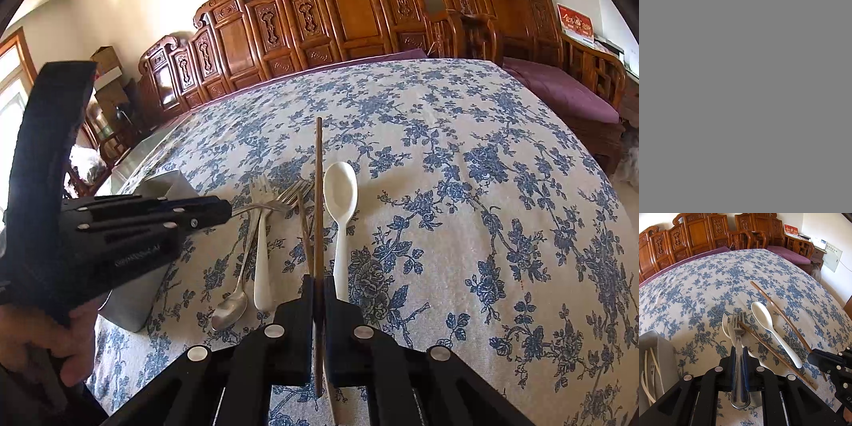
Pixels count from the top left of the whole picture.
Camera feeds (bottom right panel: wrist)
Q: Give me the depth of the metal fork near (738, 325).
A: That's 0.195 meters.
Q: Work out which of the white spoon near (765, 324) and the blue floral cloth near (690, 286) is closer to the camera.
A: The white spoon, I think.
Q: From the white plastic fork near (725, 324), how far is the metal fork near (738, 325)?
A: That's roughly 0.024 meters.
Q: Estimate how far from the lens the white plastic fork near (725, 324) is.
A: Depth: 0.191 meters.
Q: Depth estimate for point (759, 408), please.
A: 0.109 meters from the camera.
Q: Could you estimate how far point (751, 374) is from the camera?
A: 0.072 meters, roughly.
